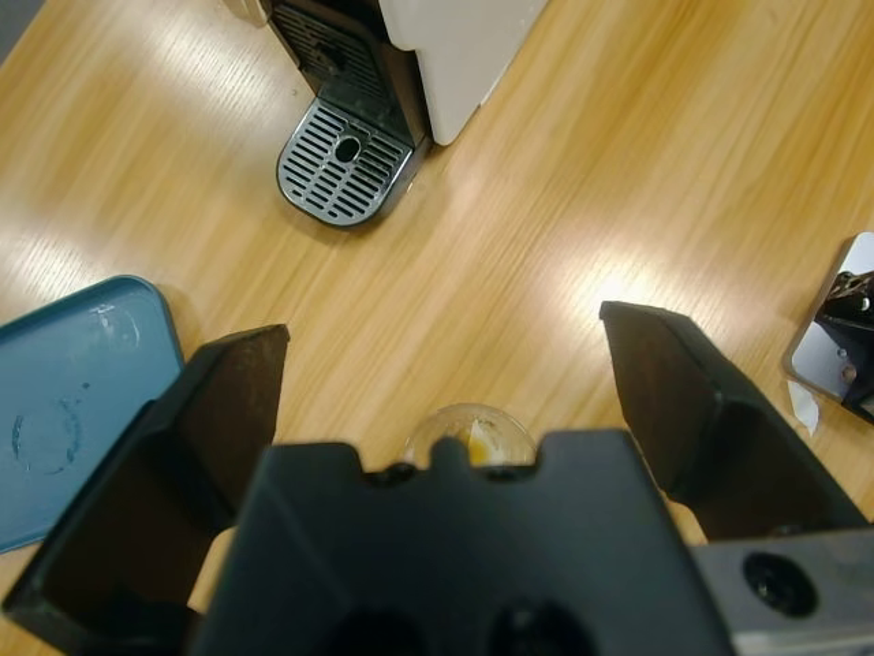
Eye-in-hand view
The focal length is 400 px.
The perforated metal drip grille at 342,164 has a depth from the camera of 10.9 in.
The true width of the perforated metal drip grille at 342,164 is 3.2 in.
